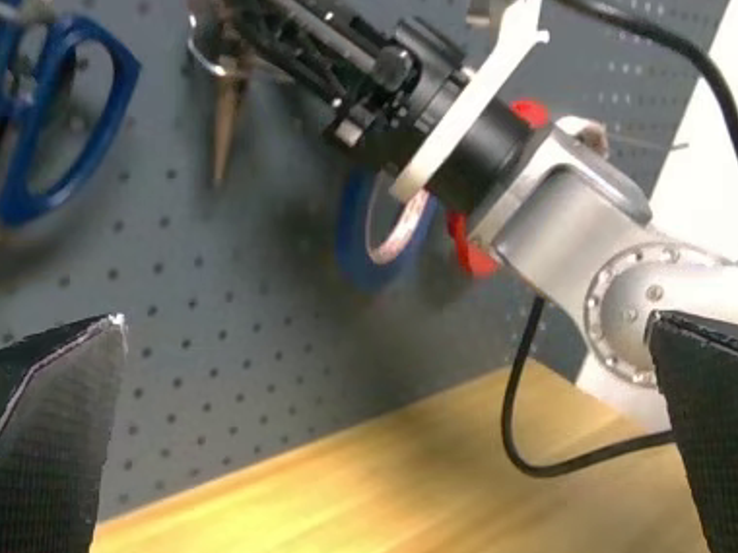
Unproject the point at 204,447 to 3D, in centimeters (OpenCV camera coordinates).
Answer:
(-9.8, 10.2, 45.0)

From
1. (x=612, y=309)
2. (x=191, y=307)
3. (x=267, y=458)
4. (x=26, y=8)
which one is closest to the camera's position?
(x=26, y=8)

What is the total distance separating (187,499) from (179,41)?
27.7 centimetres

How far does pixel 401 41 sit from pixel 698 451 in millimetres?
237

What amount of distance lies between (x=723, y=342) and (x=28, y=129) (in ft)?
0.777

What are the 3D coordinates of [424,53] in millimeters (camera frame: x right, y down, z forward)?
(21, -88, 303)

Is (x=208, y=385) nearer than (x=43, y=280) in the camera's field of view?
No

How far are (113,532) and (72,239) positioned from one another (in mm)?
193

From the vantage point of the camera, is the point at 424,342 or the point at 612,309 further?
the point at 424,342

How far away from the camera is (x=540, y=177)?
300 millimetres

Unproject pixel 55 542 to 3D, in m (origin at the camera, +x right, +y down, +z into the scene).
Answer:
(-0.033, 0.028, 0.077)

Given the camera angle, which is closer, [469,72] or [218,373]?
[469,72]

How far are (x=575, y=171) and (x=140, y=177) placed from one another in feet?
0.592

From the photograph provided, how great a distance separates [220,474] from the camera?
475 mm

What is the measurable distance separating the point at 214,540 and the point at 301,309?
5.60 inches

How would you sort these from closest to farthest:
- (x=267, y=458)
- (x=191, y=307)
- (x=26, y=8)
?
(x=26, y=8) < (x=191, y=307) < (x=267, y=458)

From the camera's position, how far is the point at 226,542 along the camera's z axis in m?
0.435

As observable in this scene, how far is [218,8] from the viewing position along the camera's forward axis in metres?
0.315

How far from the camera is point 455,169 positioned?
0.313m

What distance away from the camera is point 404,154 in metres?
0.311

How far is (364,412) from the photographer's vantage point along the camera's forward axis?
56.0 cm

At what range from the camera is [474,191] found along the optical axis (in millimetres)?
318

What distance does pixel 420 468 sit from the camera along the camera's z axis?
21.32 inches
